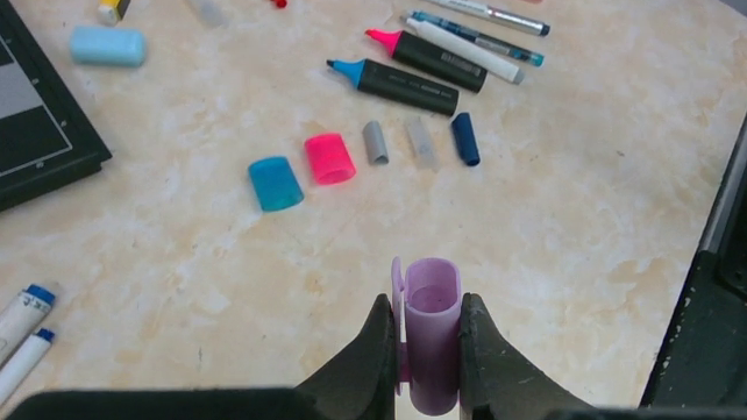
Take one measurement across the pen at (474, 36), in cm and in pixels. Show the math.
Real size ≈ 11.7 cm
Edges: (411, 13), (543, 62)
Size in the image = √((543 − 411)² + (62 − 13)²) = 141 px
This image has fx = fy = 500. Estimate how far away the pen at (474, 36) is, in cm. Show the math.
Distance from the camera = focal length × real size ÷ size in the image = 500 × 11.7 ÷ 141 = 41.5 cm
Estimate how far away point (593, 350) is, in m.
0.324
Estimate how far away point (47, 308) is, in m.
0.255
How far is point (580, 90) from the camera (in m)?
0.428
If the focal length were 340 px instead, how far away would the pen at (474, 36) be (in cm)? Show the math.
Distance from the camera = focal length × real size ÷ size in the image = 340 × 11.7 ÷ 141 = 28.2 cm
